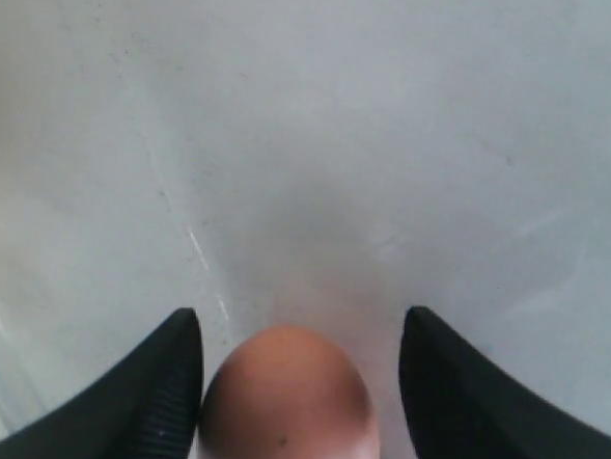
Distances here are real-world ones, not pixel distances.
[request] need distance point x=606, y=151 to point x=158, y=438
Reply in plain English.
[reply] Going straight from point x=606, y=151 to point x=158, y=438 covers 9.8 centimetres.
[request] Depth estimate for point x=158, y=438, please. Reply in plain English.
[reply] Along the camera's viewing axis, point x=158, y=438 is 8.9 centimetres out.
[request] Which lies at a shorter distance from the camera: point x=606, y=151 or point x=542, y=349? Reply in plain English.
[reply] For point x=606, y=151 versus point x=542, y=349, closer to the camera is point x=606, y=151.
